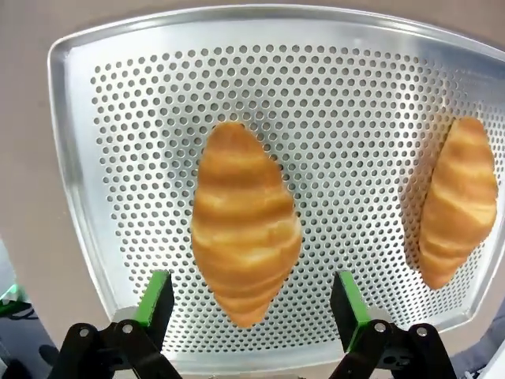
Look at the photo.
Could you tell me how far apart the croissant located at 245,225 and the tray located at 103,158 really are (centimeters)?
11.0 cm
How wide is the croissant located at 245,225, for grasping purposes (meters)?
0.065 m
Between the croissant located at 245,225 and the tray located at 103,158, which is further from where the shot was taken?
the tray
